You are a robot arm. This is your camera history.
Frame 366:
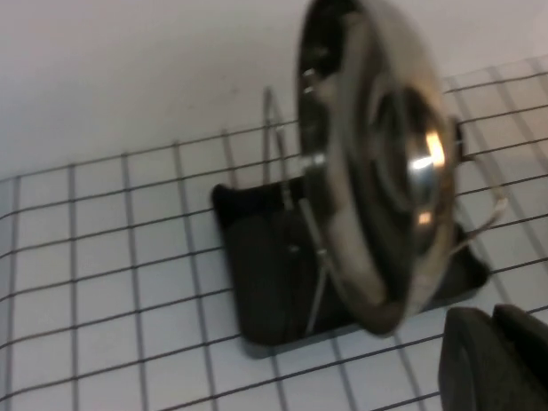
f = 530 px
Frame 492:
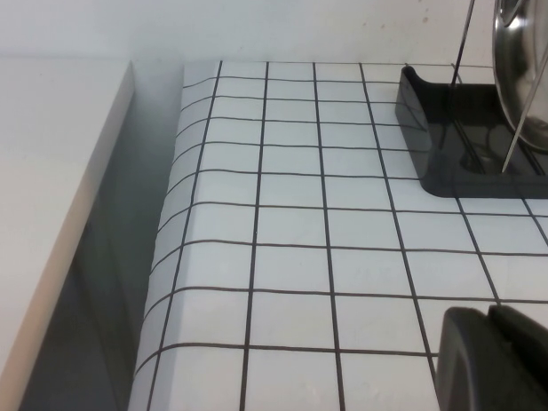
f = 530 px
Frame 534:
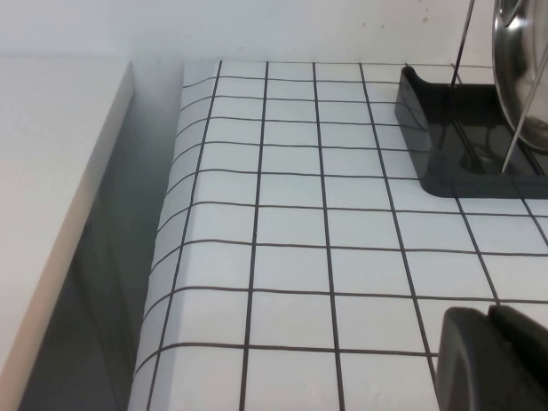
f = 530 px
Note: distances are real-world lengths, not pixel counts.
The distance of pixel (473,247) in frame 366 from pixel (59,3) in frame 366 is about 40 centimeters.
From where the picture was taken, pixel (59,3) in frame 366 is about 40 centimeters away.
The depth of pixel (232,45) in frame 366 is 48 centimeters.
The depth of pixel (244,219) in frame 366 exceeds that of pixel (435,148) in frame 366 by 27 centimeters.
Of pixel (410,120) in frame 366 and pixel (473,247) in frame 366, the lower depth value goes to pixel (410,120) in frame 366.
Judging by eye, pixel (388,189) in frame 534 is 41 centimeters from the camera.
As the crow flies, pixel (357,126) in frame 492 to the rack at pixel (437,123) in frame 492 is 8 centimeters.
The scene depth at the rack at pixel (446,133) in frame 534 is 50 centimeters.
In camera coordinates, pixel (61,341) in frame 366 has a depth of 44 centimeters.
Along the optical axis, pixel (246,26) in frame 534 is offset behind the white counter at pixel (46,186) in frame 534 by 17 centimeters.
